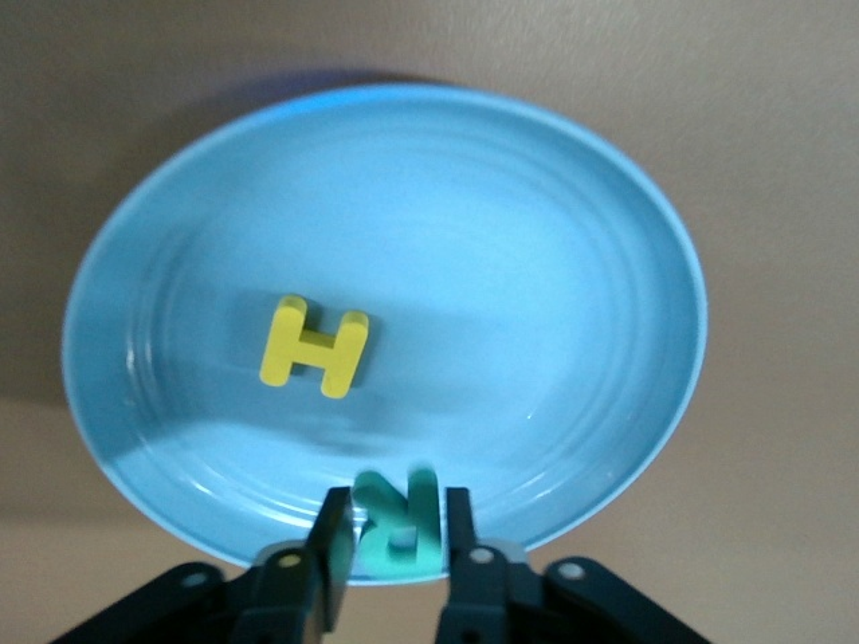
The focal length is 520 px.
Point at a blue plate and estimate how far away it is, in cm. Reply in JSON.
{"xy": [520, 269], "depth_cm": 16.5}
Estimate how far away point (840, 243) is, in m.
0.182
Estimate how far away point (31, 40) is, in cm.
12.0
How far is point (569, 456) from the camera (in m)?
0.208
